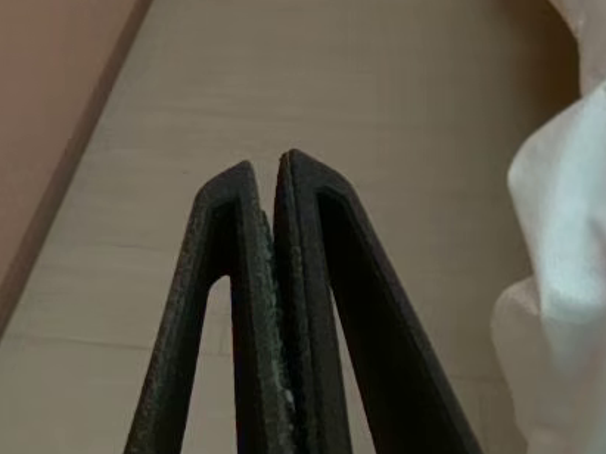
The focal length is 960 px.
Prompt: The point at (98, 305) and the point at (70, 93): which is further from the camera?
Response: the point at (70, 93)

Prompt: Camera-to-point at (70, 207) range?
Response: 1.40 meters

Prompt: Work out how far the point at (120, 301) is from the camera's viewpoint.
Response: 1.22 meters

Prompt: camera to the point at (531, 385) distance pls
Response: 0.70 meters

Prompt: Estimate how far the point at (388, 173) lies from the point at (531, 385) in the physical scene.
Response: 0.89 meters

Prompt: What's the depth to the point at (555, 127)?
Response: 0.68 meters

Prompt: From this vantage point, how far off is the point at (388, 173)?
Response: 1.57 meters

